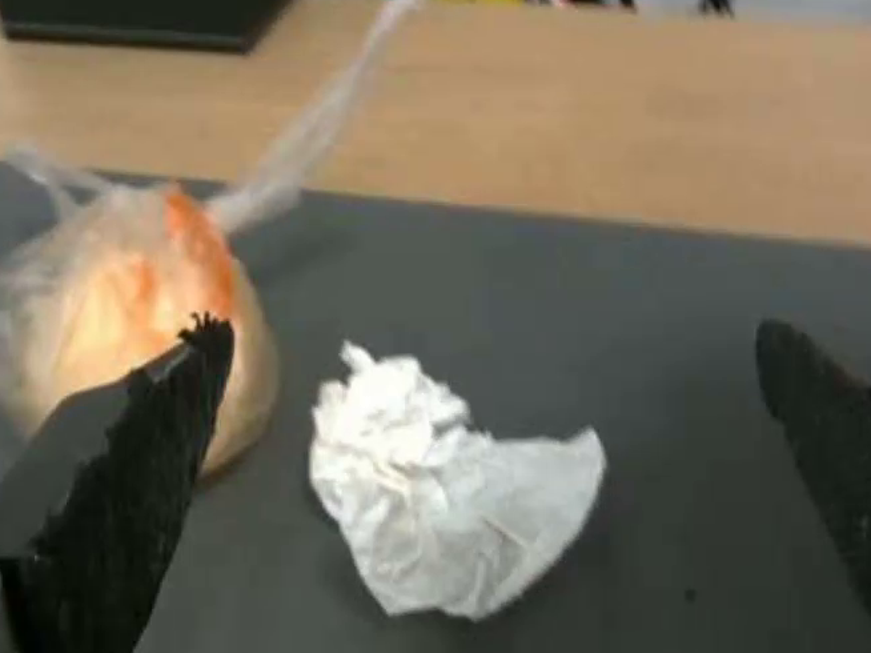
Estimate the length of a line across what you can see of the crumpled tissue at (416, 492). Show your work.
Real size ≈ 8.6 cm
Opposite edges: (309, 449), (564, 551)
Size in pixels = sqrt((564 - 309)^2 + (551 - 449)^2) = 275 px
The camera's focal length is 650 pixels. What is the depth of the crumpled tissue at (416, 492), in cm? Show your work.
Distance = focal length * real size / size in pixels = 650 * 8.6 / 275 = 20.3 cm
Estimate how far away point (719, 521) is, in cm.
22.3
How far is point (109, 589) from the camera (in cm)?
8.8
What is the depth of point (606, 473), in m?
0.23
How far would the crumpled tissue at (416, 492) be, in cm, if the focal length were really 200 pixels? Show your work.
Distance = focal length * real size / size in pixels = 200 * 8.6 / 275 = 6.3 cm
